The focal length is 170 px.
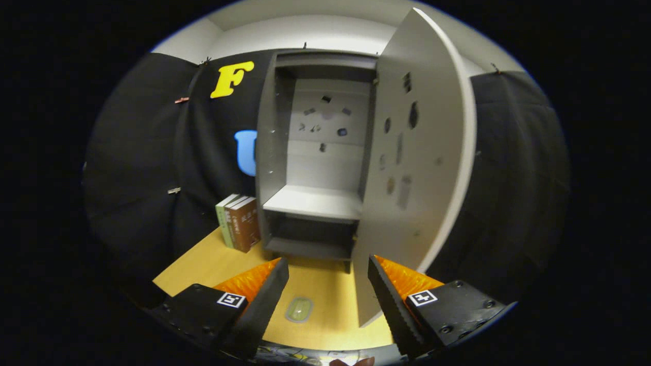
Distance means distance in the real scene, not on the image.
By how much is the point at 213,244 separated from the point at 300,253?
1.697 ft

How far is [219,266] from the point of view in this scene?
55.8 cm

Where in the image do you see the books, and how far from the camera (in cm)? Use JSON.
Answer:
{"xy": [240, 222], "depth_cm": 65.0}

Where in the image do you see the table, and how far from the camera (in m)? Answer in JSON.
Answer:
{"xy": [201, 265], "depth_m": 0.529}

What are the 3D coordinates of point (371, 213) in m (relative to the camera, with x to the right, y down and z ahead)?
(0.117, 0.088, 0.413)

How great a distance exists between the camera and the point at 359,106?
2.261ft

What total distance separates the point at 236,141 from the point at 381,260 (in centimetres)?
99.5

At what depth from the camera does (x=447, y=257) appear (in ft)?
2.42

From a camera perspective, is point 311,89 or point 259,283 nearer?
point 259,283

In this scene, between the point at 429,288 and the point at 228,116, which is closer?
the point at 429,288

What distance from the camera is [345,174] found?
30.66 inches

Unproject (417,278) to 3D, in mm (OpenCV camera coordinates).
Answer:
(65, 76, 87)

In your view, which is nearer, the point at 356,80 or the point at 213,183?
the point at 356,80

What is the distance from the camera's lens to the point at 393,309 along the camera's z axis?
0.07 metres

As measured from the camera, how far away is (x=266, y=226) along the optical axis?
602 millimetres

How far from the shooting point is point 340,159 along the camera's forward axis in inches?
30.02

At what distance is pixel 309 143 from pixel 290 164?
0.15m

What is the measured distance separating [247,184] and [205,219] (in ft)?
1.60

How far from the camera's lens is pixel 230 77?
0.74 metres

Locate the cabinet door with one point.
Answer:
(418, 167)
